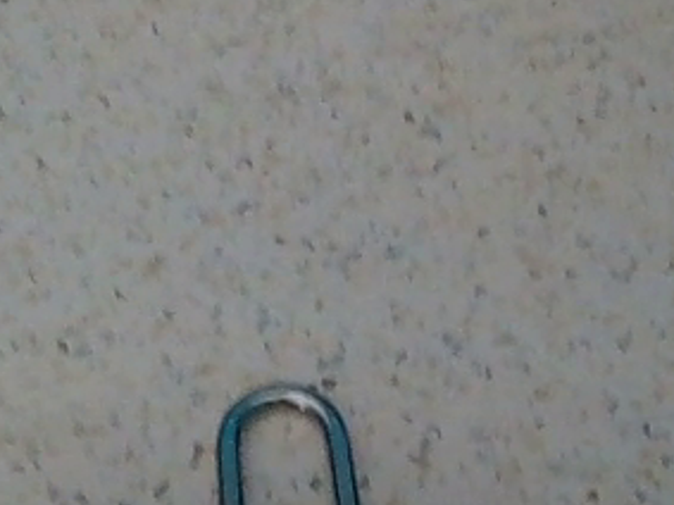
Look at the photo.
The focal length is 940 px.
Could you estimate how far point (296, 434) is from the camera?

about 171 mm

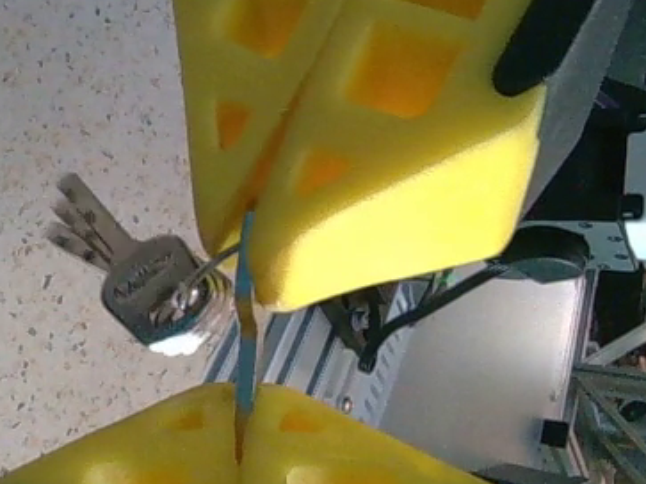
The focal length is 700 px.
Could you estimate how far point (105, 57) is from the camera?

about 258 mm

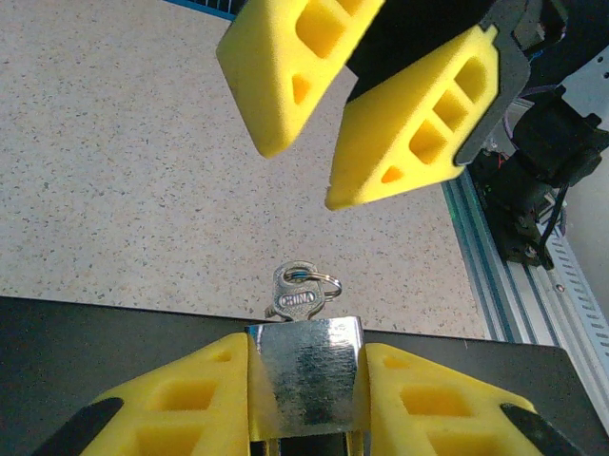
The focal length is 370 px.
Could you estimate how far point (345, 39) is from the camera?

about 87 mm

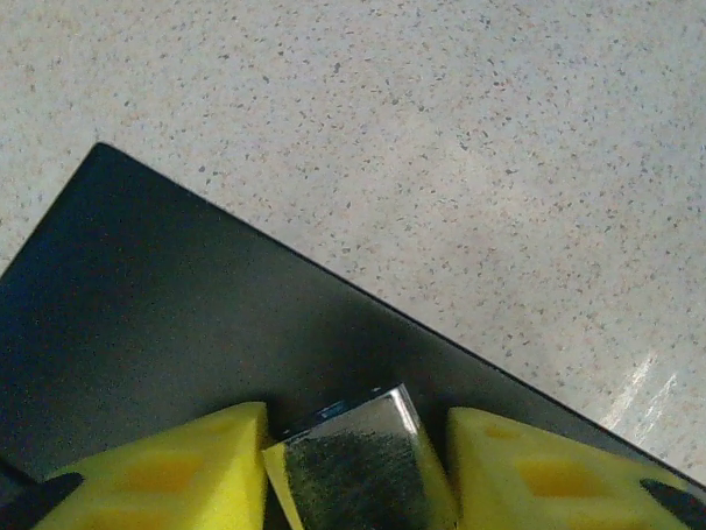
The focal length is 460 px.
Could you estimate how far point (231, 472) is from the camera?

about 67 mm

